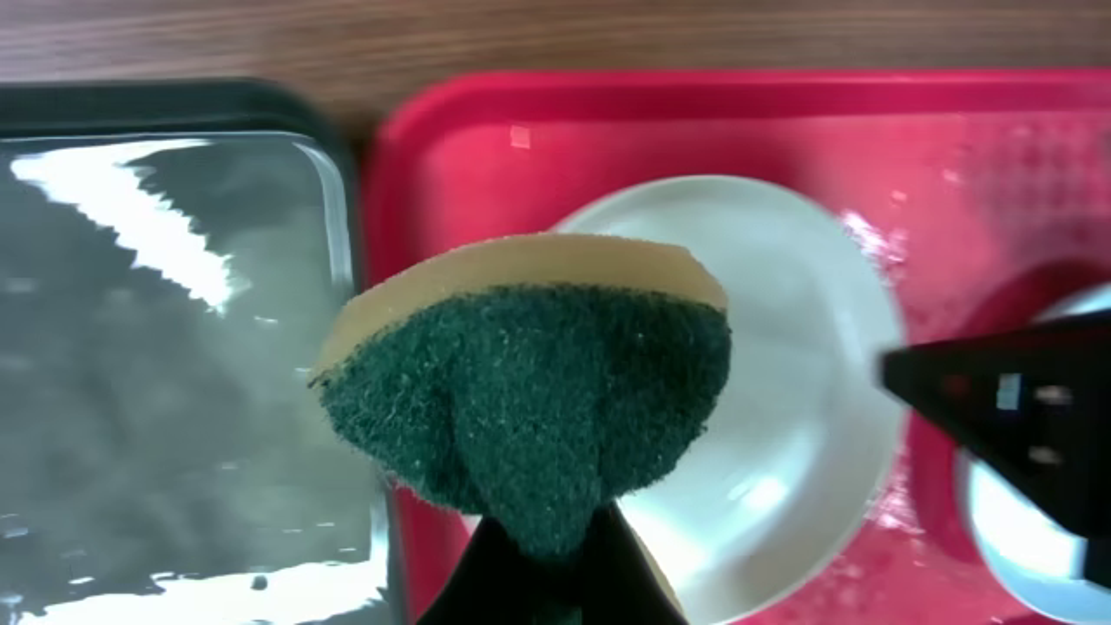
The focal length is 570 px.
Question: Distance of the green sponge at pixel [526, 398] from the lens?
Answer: about 68 millimeters

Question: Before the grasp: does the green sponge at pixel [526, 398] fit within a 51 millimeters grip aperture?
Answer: yes

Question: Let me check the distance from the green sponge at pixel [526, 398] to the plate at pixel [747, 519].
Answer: about 222 millimeters

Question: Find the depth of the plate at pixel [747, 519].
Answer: about 253 millimeters

